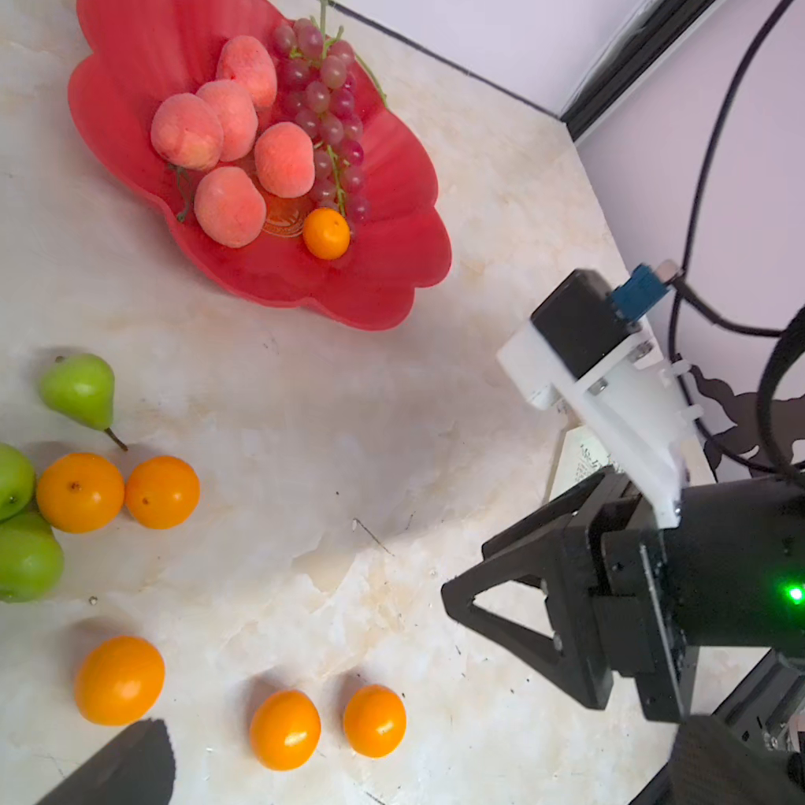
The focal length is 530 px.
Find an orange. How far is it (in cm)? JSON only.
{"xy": [118, 687], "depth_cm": 20.9}
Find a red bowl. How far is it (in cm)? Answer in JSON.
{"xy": [154, 41], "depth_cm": 32.8}
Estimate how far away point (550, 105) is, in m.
0.79
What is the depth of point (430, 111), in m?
0.55
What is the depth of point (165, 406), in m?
0.29
